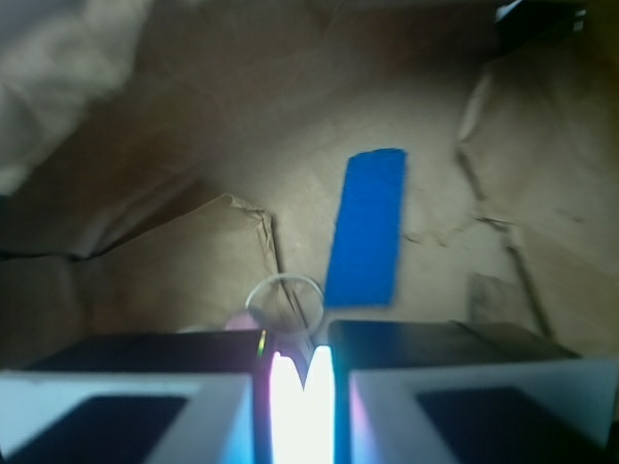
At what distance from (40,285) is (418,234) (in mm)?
166

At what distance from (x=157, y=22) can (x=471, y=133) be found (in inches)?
5.35

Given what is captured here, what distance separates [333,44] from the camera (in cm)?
14.4

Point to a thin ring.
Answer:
(284,295)

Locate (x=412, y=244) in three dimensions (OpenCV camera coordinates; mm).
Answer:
(49, 6, 163)

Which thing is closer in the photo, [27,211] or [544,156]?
[27,211]

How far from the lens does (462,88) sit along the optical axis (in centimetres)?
16.4

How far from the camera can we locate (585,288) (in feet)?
0.49

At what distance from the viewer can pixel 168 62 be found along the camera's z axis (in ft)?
0.36

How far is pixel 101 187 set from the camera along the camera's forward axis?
0.14 meters

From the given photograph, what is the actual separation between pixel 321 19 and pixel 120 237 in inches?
5.47

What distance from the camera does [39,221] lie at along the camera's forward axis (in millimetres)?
117

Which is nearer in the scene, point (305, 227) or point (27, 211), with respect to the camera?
point (27, 211)

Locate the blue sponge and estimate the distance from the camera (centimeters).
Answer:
(367, 227), 16.1 centimeters

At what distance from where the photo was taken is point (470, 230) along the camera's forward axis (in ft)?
0.53

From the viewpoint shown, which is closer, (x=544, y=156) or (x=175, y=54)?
(x=175, y=54)

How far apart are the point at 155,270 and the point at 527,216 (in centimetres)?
18.2

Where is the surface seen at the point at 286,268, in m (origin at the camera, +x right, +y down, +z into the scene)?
(-0.011, 0.018, 0.168)

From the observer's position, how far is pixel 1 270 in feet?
0.37
